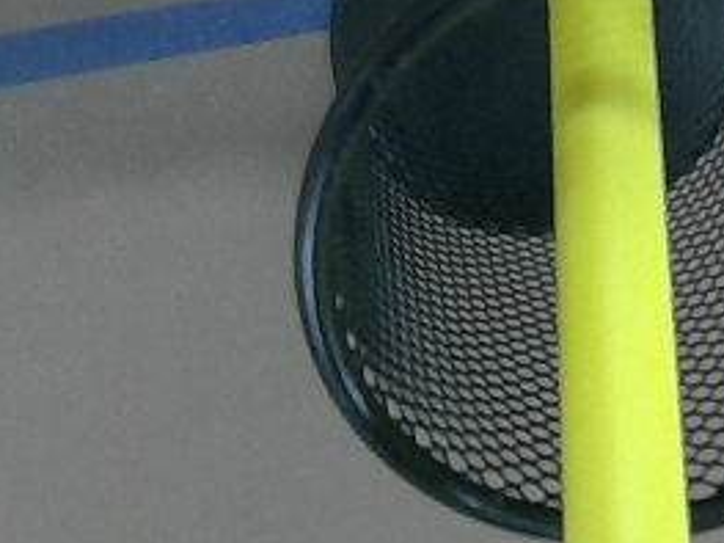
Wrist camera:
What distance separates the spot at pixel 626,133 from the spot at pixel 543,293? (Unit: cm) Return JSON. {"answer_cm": 6.8}
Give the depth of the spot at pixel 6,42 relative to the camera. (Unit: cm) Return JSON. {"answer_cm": 24.4}
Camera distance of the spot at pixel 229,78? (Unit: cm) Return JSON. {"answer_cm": 24.8}
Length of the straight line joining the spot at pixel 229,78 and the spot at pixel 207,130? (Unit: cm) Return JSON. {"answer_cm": 1.2}
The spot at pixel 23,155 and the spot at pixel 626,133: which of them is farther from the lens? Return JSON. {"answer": "spot at pixel 23,155"}
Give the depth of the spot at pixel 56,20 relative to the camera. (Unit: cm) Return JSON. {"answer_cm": 24.3}
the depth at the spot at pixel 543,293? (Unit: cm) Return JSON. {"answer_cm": 23.4}
